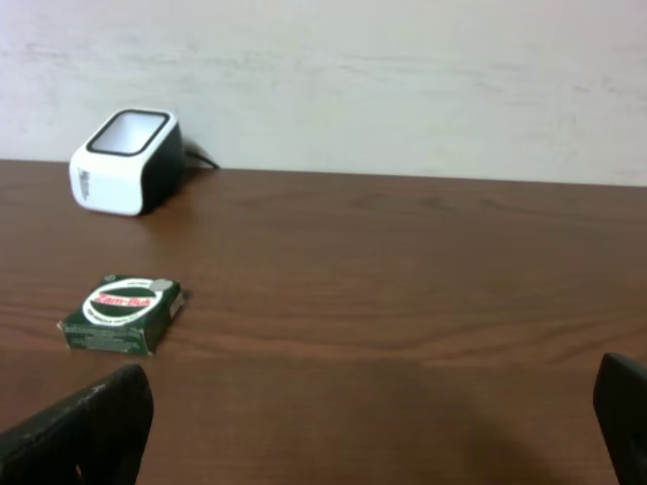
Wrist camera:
<question>Relative to my gripper, is the green ointment box at (119, 322) on the left or the right? Tell me briefly.</question>
<answer>Left, as far as I can tell.</answer>
<question>Along the approach direction, how far is the green ointment box at (119, 322) past the fingertips? Tell me briefly.</question>
<answer>Looks like 18.6 centimeters.</answer>
